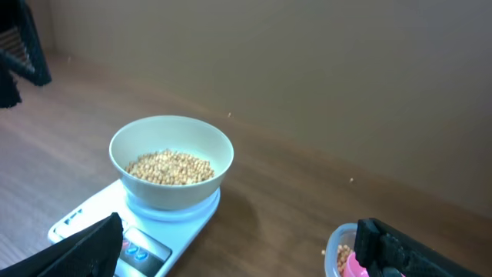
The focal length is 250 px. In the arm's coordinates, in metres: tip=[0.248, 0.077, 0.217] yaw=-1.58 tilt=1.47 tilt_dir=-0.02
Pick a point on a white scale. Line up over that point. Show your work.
White scale: at (161, 231)
Going straight down, the gripper lands: below the image
Gap right in the image ≈ -0.066 m
Gap up in the image ≈ 0.151 m
Image right, in the arm's axes = (cos(yaw), sin(yaw)) = (cos(-1.58), sin(-1.58)) = (-0.009, -1.000)
Image up, in the arm's axes = (-sin(yaw), cos(yaw)) = (1.000, -0.009)
Move = gap right × image right + gap up × image up = -0.066 × (-0.009, -1.000) + 0.151 × (1.000, -0.009) = (0.152, 0.065) m
Goal = tip + move = (0.248, 0.077) + (0.152, 0.065) = (0.400, 0.142) m
Distance to move = √(0.152² + 0.065²) = 0.165 m
Lined up before the move (within 0.02 m)? 0.165 ≥ 0.02, so no
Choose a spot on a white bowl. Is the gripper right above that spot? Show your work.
White bowl: at (159, 133)
Going straight down, the gripper lands: below the image
Gap right in the image ≈ -0.114 m
Gap up in the image ≈ 0.293 m
Image right, in the arm's axes = (cos(yaw), sin(yaw)) = (cos(-1.58), sin(-1.58)) = (-0.009, -1.000)
Image up, in the arm's axes = (-sin(yaw), cos(yaw)) = (1.000, -0.009)
Move = gap right × image right + gap up × image up = -0.114 × (-0.009, -1.000) + 0.293 × (1.000, -0.009) = (0.294, 0.111) m
Goal = tip + move = (0.248, 0.077) + (0.294, 0.111) = (0.542, 0.188) m
Distance to move = √(0.294² + 0.111²) = 0.314 m
Lined up (within 0.02 m)? 0.314 ≥ 0.02, so no
